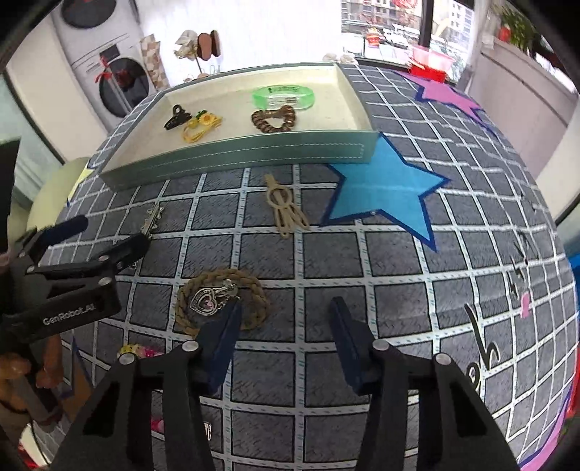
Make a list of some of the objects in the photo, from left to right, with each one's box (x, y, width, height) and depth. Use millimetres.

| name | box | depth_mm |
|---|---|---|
| black hair claw clip | [164, 104, 28, 26] | 234 |
| brown braided bracelet | [175, 268, 94, 71] | 139 |
| yellow hair tie | [182, 112, 40, 31] | 227 |
| brown braided bracelet | [251, 105, 45, 28] | 190 |
| beige hair clip | [265, 174, 45, 64] | 157 |

